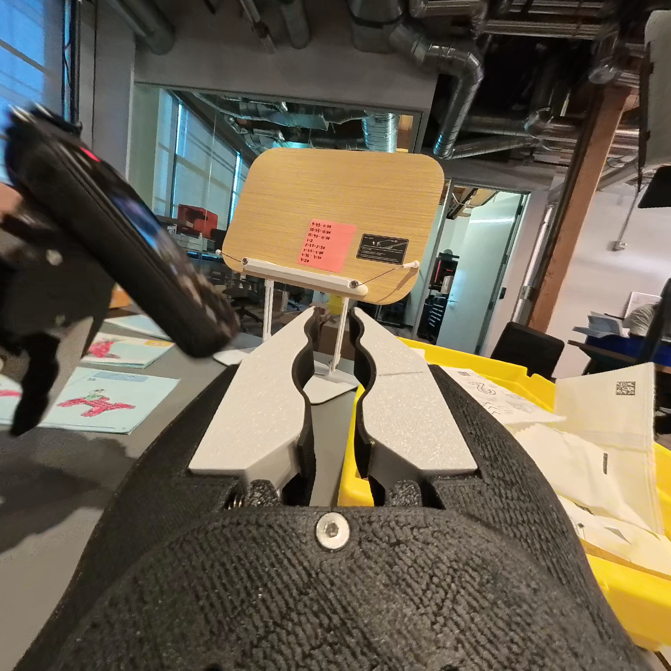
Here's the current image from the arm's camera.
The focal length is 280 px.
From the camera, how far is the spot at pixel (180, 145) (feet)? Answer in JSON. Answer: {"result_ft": 13.2}
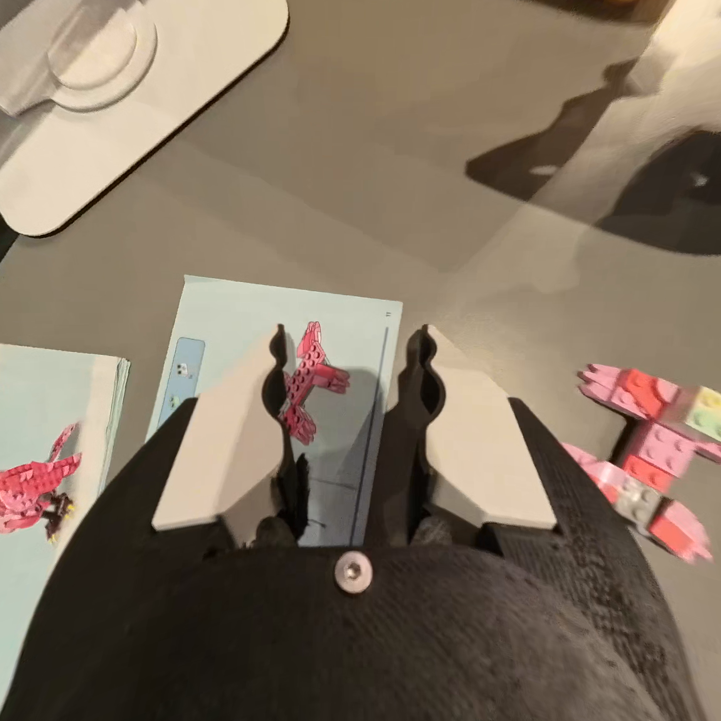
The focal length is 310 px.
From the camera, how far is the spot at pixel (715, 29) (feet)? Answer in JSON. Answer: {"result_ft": 0.5}
